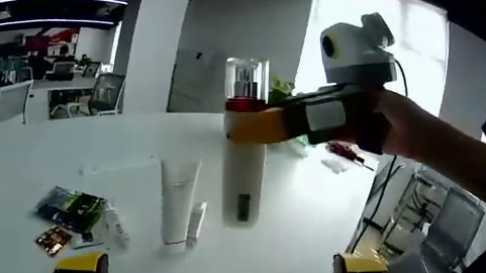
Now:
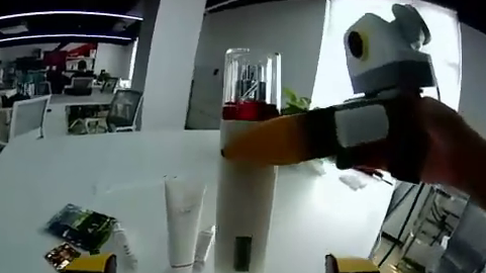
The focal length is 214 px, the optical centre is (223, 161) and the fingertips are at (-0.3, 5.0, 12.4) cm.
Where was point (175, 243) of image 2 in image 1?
[170, 218]
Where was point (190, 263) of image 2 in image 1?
[183, 240]
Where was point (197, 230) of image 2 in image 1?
[190, 205]
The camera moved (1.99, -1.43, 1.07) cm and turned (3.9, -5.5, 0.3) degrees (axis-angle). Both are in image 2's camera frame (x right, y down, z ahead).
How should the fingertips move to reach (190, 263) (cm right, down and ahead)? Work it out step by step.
In image 1: (183, 240)
Lens distortion: large, but it has little effect on this depth
Corrected for the turn = (183, 240) rotated by (-3.9, 5.5, -0.3) degrees = (204, 256)
Disparity in x = 204 - 190 = 14 px
Pixels from centre = 204 - 223 = -19 px
Depth = (focal length * move right - pixels from centre * move ahead) / disparity = (214 * 1.99 - (-19) * 1.07) / 14 = (425.86 - (-20.33)) / 14 = 446.19 / 14 = 31.9 cm
Right of the camera: about -5.4 cm
Down from the camera: about 16.8 cm
From the fingertips = (right, down, depth) - fingertips = (-5.4, 16.8, 31.9) - (-0.3, 5.0, 12.4) = (-5.1, 11.8, 19.5) cm
Between the fingers? no
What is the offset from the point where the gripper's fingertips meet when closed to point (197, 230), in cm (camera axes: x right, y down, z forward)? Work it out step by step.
In image 1: (190, 205)
Lens distortion: small
Corrected for the turn = (190, 205) rotated by (-3.9, 5.5, -0.3) degrees = (211, 220)
Disparity in x = 211 - 197 = 14 px
Pixels from centre = 211 - 223 = -12 px
Depth = (focal length * move right - pixels from centre * move ahead) / disparity = (214 * 1.99 - (-12) * 1.07) / 14 = (425.86 - (-12.84)) / 14 = 438.7 / 14 = 31.3 cm
Right of the camera: about -4.0 cm
Down from the camera: about 10.6 cm
From the fingertips = (right, down, depth) - fingertips = (-4.0, 10.6, 31.3) - (-0.3, 5.0, 12.4) = (-3.7, 5.6, 18.9) cm
Between the fingers? no
